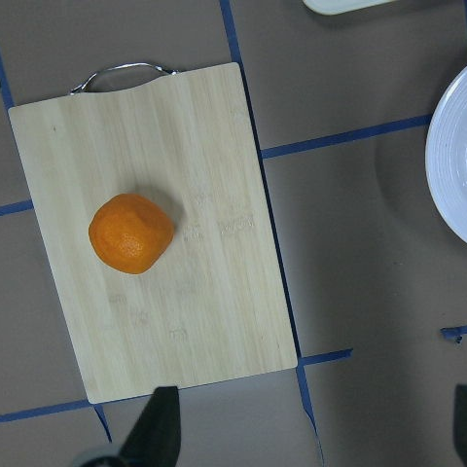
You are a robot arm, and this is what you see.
Question: distance camera the orange
Report lengths in cm. Just the number.
Answer: 42.2

Question: Width across the orange, please. Report lengths in cm. Just the number.
Answer: 7.1

